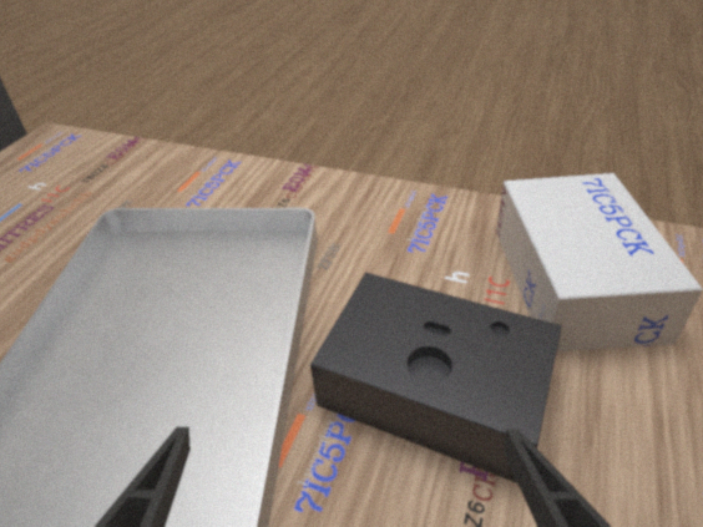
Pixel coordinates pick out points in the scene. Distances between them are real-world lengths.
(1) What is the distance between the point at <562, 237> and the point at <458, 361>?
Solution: ~104 millimetres
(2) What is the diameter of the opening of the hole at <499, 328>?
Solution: ~9 millimetres
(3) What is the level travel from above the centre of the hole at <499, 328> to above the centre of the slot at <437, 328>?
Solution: ~31 millimetres
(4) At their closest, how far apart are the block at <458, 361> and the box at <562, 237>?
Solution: ~9 millimetres
